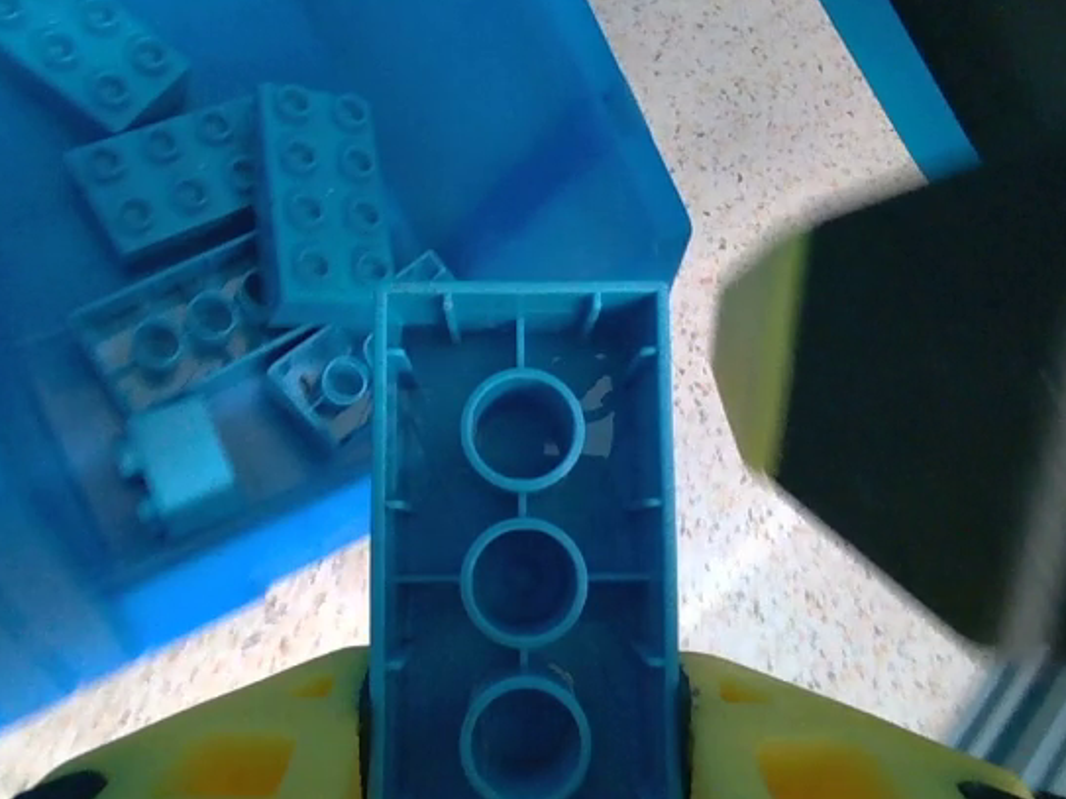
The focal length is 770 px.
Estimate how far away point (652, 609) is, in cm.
8.1
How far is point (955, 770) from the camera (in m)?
0.063
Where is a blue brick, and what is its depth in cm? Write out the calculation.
Pixel: (527, 766)
Opposite edges: (373, 584), (674, 584)
Apparent size = 674 − 373 = 301 px
Actual size ≈ 3.0 cm
Distance from the camera = focal length × actual size ÷ apparent size = 770 × 3.0 ÷ 301 = 7.7 cm
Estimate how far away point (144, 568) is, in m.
0.174
